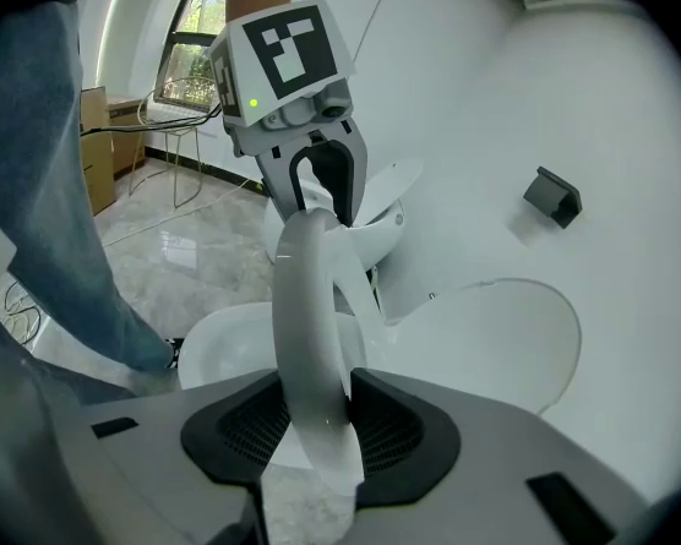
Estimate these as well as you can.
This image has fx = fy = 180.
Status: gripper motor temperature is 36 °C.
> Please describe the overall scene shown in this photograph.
A gripper holds a curved, glossy white object in a room with white walls and a shiny tiled floor. Another gripper bearing a black-and-white square marker reaches toward the same object, and white toilet-like fixtures stand behind it. A person's leg is visible on the left, with brown boxes and a window in the background.
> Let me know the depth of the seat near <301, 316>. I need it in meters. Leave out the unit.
0.096
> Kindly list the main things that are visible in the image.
Grippers, a curved white object, white toilet-like fixtures, a person's leg, brown boxes, a window, cables and a dark wall-mounted holder.
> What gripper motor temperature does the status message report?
The reported gripper motor temperature is 36 °C.
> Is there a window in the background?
Yes, there is a window in the background.
